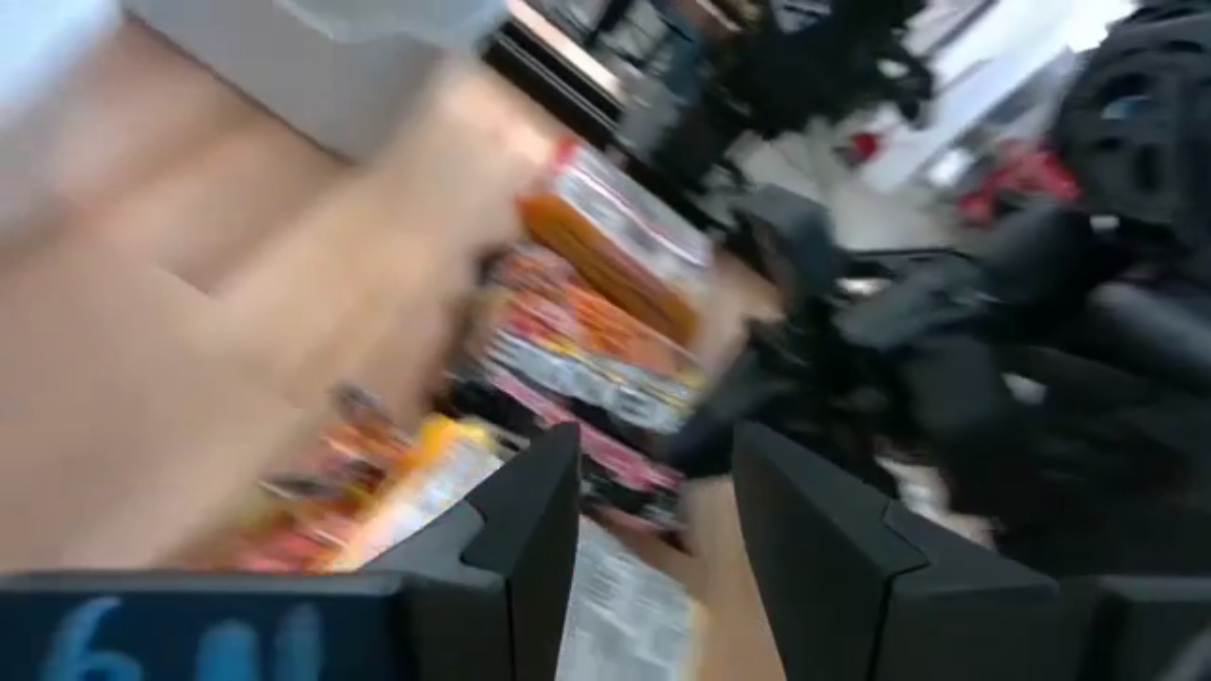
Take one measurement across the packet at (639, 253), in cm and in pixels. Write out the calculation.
Physical size ~ 12.4 cm
Opposite edges: (541, 177), (702, 302)
Size in pixels = sqrt((702 - 541)**2 + (302 - 177)**2) = 204 px
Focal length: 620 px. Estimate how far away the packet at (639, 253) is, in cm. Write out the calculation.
Distance from the camera = focal length * physical size / size in pixels = 620 * 12.4 / 204 = 37.7 cm
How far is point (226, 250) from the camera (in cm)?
23.9
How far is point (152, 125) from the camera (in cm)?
25.2
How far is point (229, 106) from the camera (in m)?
0.28
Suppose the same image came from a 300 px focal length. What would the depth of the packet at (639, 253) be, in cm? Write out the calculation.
Distance from the camera = focal length * physical size / size in pixels = 300 * 12.4 / 204 = 18.2 cm
